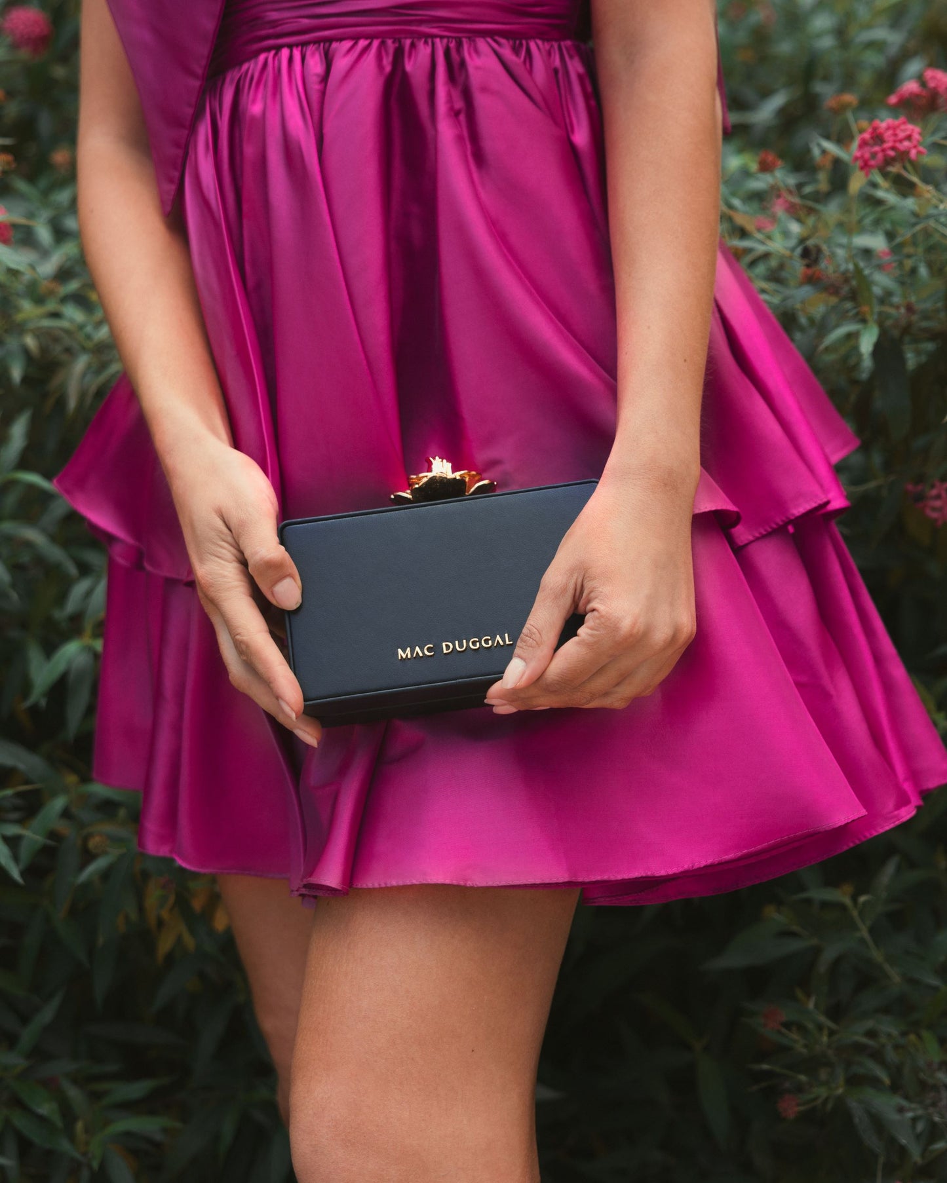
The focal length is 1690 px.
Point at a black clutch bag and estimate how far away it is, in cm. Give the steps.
Pixel: (421, 593)
Opposite edges: (299, 678), (594, 481)
Apparent size = √((594 - 299)² + (678 - 481)²) = 355 px
Physical size ≈ 18.7 cm
Distance from the camera = focal length × physical size / apparent size = 1690 × 18.7 / 355 = 89.0 cm
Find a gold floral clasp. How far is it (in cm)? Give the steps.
Pixel: (443, 483)
Opposite edges: (392, 494), (494, 481)
Apparent size = √((494 - 392)² + (494 - 481)²) = 103 px
Physical size ≈ 5.6 cm
Distance from the camera = focal length × physical size / apparent size = 1690 × 5.6 / 103 = 91.9 cm
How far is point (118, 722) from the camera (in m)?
1.201
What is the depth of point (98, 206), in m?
1.097
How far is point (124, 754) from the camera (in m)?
1.196
